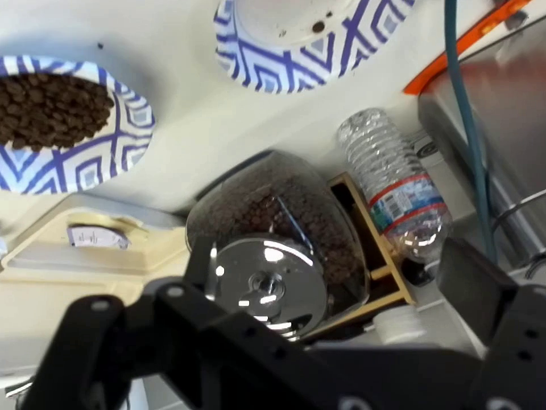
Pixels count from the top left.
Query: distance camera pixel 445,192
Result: 63.6 centimeters
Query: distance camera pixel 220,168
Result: 47.8 centimeters
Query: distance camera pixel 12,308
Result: 51.9 centimeters
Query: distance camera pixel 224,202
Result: 44.7 centimeters
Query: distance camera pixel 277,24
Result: 32.2 centimeters
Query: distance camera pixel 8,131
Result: 30.8 centimeters
